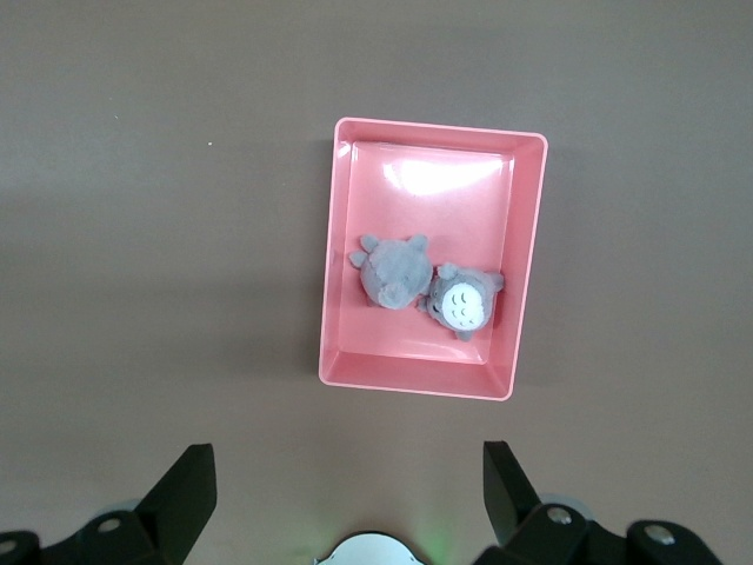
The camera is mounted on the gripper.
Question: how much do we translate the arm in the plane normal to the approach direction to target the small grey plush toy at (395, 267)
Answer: right by 3.6 cm, up by 3.3 cm

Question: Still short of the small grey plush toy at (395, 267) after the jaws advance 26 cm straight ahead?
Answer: yep

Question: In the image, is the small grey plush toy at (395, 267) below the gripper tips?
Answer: nope

